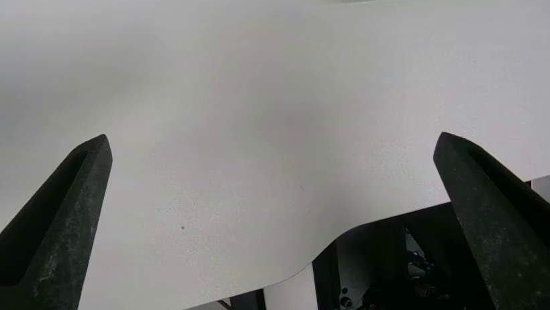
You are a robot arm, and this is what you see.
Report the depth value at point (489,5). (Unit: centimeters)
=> The depth is 29.6 centimeters.
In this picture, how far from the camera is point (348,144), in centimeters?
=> It's 27.8 centimeters away.
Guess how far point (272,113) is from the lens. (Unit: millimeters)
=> It's roughly 256 millimeters from the lens.
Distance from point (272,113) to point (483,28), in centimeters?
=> approx 15.6 centimeters
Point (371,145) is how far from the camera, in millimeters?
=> 283 millimeters from the camera.
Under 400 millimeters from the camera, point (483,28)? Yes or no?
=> Yes
